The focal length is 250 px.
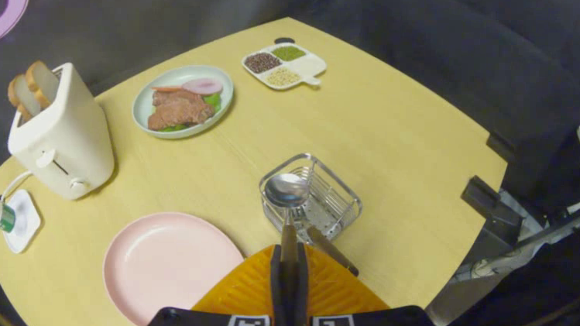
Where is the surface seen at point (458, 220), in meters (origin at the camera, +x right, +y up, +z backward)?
(0.268, -0.110, -0.332)

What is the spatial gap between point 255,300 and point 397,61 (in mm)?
851

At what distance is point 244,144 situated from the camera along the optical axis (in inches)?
16.36

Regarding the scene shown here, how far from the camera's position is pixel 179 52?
615 mm

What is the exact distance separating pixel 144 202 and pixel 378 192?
0.353 meters

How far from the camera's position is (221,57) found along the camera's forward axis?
22.51 inches

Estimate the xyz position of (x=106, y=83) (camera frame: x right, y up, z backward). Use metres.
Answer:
(-0.509, 0.241, -0.530)

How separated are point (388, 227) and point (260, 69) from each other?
443 millimetres

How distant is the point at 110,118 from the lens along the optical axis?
1.397 feet

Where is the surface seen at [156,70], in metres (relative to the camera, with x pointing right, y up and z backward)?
(-0.334, 0.258, -0.530)

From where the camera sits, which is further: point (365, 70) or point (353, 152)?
point (365, 70)

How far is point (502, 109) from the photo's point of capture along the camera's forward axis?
1.698ft

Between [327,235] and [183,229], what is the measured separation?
7.40 inches

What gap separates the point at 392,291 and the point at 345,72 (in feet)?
1.712

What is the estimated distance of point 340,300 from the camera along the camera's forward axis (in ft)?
0.274

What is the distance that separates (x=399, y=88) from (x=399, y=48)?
287 millimetres

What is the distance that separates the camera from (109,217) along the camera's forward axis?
311mm

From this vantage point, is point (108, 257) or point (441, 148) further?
point (441, 148)

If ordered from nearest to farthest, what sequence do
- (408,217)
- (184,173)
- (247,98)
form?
(408,217) < (184,173) < (247,98)

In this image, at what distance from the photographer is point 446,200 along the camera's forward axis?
0.354m

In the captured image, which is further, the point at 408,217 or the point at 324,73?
the point at 324,73

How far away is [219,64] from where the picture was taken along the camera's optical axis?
55.2 cm

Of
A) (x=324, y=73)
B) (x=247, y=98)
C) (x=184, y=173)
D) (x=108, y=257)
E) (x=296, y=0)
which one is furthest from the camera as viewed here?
(x=296, y=0)
